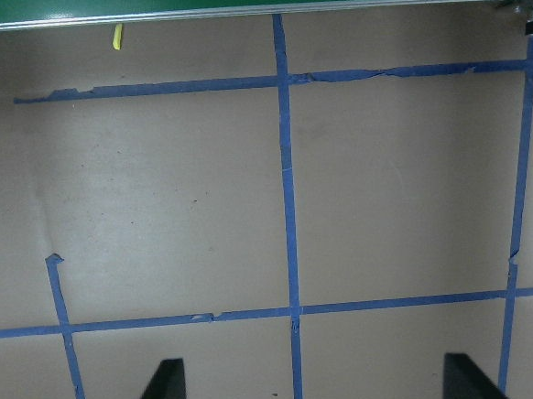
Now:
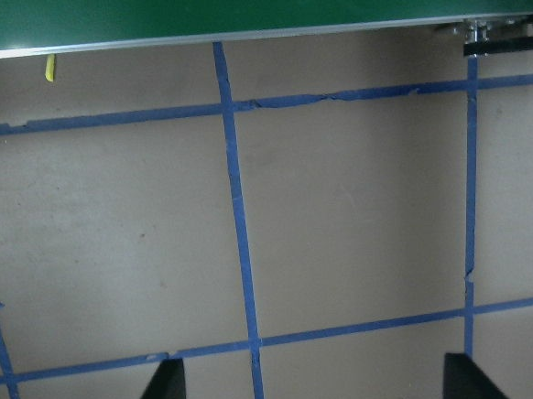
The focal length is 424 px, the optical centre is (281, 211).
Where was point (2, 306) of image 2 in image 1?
[61, 260]
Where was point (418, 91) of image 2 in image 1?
[474, 69]
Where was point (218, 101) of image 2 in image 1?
[274, 73]
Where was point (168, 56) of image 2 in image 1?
[229, 27]
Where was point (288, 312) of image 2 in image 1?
[330, 283]
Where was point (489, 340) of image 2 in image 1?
[528, 325]
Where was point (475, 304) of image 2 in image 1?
[518, 286]
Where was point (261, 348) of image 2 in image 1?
[301, 315]
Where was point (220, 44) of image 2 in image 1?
[279, 17]
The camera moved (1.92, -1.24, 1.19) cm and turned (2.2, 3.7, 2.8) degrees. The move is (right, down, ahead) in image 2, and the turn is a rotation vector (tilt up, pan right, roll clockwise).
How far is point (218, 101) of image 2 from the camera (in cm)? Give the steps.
Match in image 1: (274, 73)
Lens distortion: small
With the camera's turn undone = (274, 73) rotated by (-2.2, -3.7, -2.8) degrees = (240, 91)
Parallax in x = 240 - 218 = 22 px
Pixels from centre = 240 - 281 = -41 px
Depth = (focal length * move right - pixels from centre * move ahead) / parallax = (424 * 1.92 - (-41) * 1.19) / 22 = (814.08 - (-48.79)) / 22 = 862.87 / 22 = 39.2 cm
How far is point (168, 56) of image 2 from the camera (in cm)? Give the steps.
Match in image 1: (229, 27)
Lens distortion: small
With the camera's turn undone = (229, 27) rotated by (-2.2, -3.7, -2.8) degrees = (193, 48)
Parallax in x = 193 - 168 = 25 px
Pixels from centre = 193 - 281 = -88 px
Depth = (focal length * move right - pixels from centre * move ahead) / parallax = (424 * 1.92 - (-88) * 1.19) / 25 = (814.08 - (-104.72)) / 25 = 918.8 / 25 = 36.8 cm
